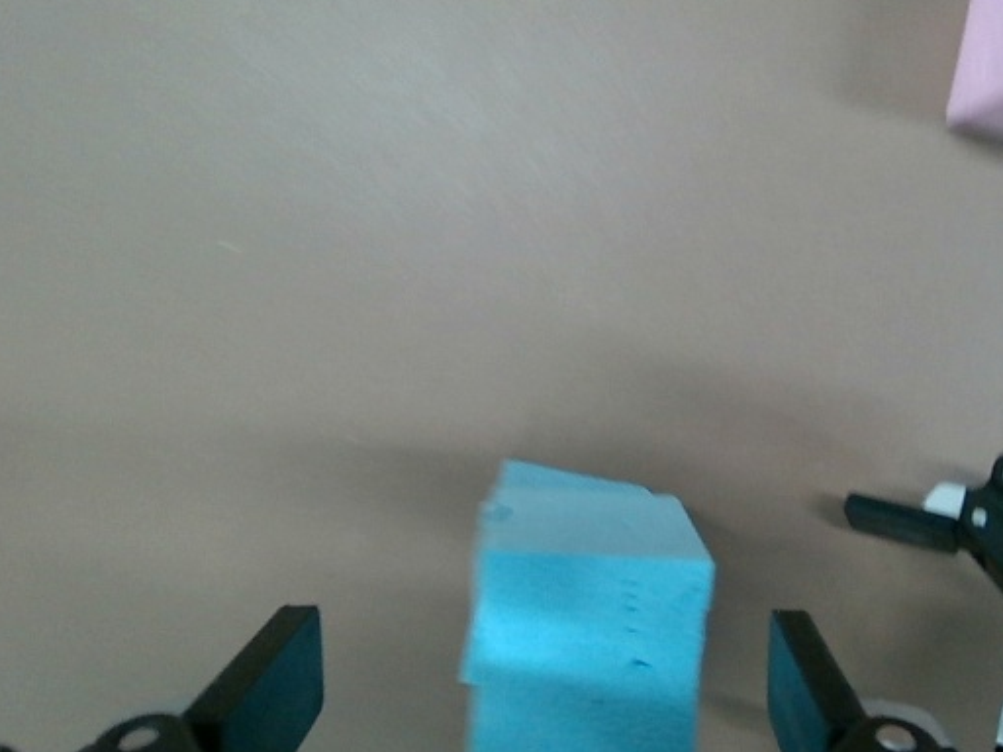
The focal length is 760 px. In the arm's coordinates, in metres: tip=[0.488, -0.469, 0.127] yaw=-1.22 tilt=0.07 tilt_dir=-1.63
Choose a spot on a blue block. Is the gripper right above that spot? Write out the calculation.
Blue block: at (582, 655)
Going straight down, the gripper lands at: (548, 606)
Error right in the image: about 0.008 m
Error up in the image: about -0.011 m
Image right, in the arm's axes = (cos(yaw), sin(yaw)) = (cos(-1.22), sin(-1.22)) = (0.344, -0.939)
Image up, in the arm's axes = (-sin(yaw), cos(yaw)) = (0.939, 0.344)
Move = error right * image right + error up * image up = 0.008 * (0.344, -0.939) + (-0.011) * (0.939, 0.344) = (-0.008, -0.011) m
Goal = tip + move = (0.488, -0.469) + (-0.008, -0.011) = (0.480, -0.480) m
Length of the move = sqrt((-0.008)^2 + (-0.011)^2) = 0.014 m
Lined up (within 0.02 m)? 0.014 < 0.02, so yes
